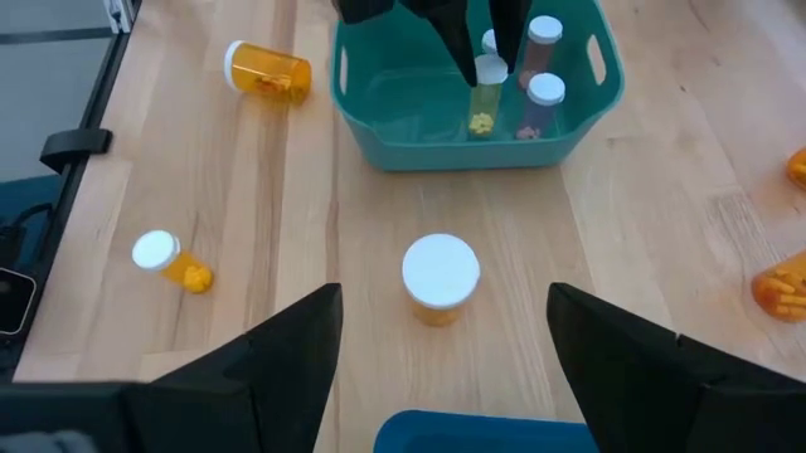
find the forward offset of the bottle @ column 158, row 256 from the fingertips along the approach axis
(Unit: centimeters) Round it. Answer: Estimated 14 centimeters.
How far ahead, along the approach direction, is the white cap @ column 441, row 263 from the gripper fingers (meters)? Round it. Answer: It's 0.12 meters.
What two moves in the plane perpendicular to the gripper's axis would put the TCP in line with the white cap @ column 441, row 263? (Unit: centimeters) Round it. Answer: Shift 1 centimeter to the right and 5 centimeters down.
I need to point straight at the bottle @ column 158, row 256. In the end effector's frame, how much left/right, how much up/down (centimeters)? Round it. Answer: To center the bottle @ column 158, row 256 on the tool axis, the gripper moves 17 centimeters to the left and 5 centimeters down.
